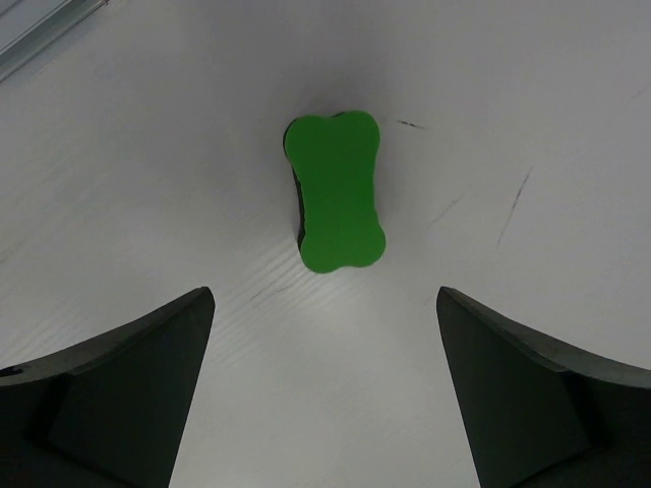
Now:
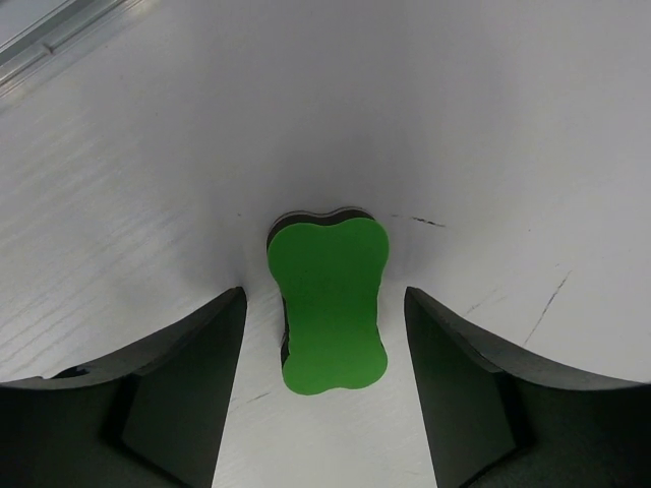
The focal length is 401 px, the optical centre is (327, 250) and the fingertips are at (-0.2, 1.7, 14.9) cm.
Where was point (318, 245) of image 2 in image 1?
[323, 133]
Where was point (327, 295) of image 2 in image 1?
[332, 176]
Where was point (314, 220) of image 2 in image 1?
[319, 117]
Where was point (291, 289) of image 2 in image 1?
[305, 173]
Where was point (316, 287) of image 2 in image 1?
[323, 168]
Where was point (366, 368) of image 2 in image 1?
[369, 247]
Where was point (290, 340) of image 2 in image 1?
[306, 220]
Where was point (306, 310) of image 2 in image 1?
[318, 192]
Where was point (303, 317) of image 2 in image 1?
[316, 199]
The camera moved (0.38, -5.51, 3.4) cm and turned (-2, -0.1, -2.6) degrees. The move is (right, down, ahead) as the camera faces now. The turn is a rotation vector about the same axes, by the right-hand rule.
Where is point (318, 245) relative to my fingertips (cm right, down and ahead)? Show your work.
Same point in image 1: (323, 133)
Lens distortion: small
With the camera's turn undone = (323, 133) rotated by (2, 0.1, 2.6) degrees = (329, 118)
Parallax in y = 118 - 245 = -127 px
Pixels from centre = 118 - 250 = -132 px
Depth = (focal length · move down - pixels from centre · move ahead) / parallax = (401 · (-5.51) - (-132) · 3.4) / (-127) = (-2209.51 - (-448.8)) / (-127) = -1760.71 / (-127) = 13.9 cm
Right of the camera = (x - centre x) · depth / focal length = (318 - 327) · 13.9 / 401 = -0.3 cm
Down from the camera = (y - centre y) · depth / focal length = (245 - 250) · 13.9 / 401 = -0.2 cm
Offset = (right, down, depth) - fingertips = (-0.3, -0.2, 13.9) - (-0.2, 1.7, 14.9) = (-0.1, -1.9, -1.0) cm
Would closing now pinch that exact spot? no
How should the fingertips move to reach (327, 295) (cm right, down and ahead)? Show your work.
Same point in image 1: (332, 176)
Lens distortion: small
With the camera's turn undone = (332, 176) rotated by (2, 0.1, 2.6) degrees = (336, 162)
Parallax in y = 162 - 295 = -133 px
Pixels from centre = 162 - 250 = -88 px
Depth = (focal length · move down - pixels from centre · move ahead) / parallax = (401 · (-5.51) - (-88) · 3.4) / (-133) = (-2209.51 - (-299.2)) / (-133) = -1910.31 / (-133) = 14.4 cm
Right of the camera = (x - centre x) · depth / focal length = (327 - 327) · 14.4 / 401 = 0.0 cm
Down from the camera = (y - centre y) · depth / focal length = (295 - 250) · 14.4 / 401 = 1.6 cm
Offset = (right, down, depth) - fingertips = (0.0, 1.6, 14.4) - (-0.2, 1.7, 14.9) = (0.2, -0.1, -0.5) cm
Would closing now pinch that exact spot? yes
